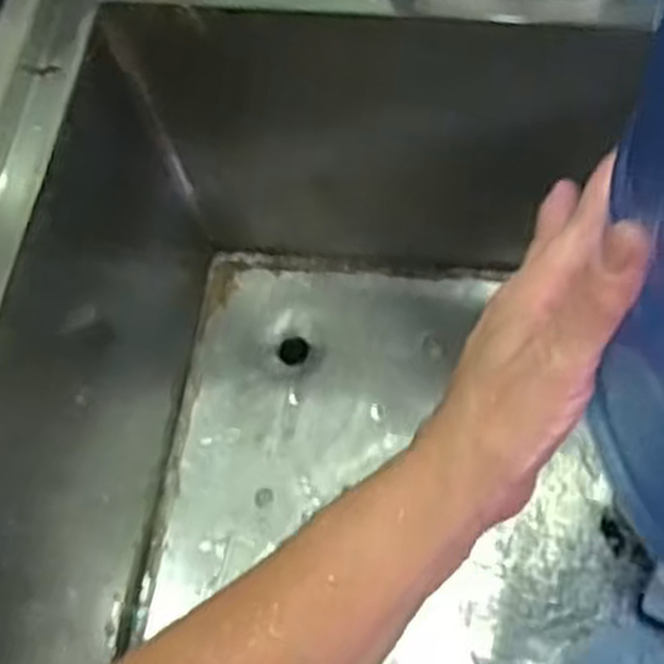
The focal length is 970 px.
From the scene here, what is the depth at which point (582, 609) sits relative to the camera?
85.8 cm

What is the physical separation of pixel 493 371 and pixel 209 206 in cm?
68.5

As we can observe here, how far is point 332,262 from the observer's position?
103.4 cm

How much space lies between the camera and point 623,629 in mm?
845

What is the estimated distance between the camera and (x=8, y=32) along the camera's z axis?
0.669 metres

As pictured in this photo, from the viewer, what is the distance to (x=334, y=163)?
3.275 feet

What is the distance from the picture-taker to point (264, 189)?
39.43 inches

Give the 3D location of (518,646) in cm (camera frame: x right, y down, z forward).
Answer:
(16.3, 27.1, 85.0)

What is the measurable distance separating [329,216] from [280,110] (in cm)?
12.4

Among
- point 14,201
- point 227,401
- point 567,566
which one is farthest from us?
point 227,401

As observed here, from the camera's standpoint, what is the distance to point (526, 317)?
14.14 inches

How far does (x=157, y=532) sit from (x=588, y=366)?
670mm

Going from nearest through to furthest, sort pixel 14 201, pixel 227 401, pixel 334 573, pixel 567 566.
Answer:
pixel 334 573
pixel 14 201
pixel 567 566
pixel 227 401

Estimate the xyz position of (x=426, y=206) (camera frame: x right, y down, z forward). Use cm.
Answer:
(10.1, -13.3, 101.0)

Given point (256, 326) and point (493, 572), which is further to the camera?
point (256, 326)

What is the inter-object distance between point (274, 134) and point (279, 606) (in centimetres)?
70.0

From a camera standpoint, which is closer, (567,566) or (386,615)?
(386,615)

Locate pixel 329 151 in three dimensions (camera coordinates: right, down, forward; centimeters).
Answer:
(-0.1, -18.8, 99.2)

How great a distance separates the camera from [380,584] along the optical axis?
0.344 metres

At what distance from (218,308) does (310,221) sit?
0.443 feet

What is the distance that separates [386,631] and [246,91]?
69.6 centimetres

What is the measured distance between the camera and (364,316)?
1011mm

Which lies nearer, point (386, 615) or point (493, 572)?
point (386, 615)
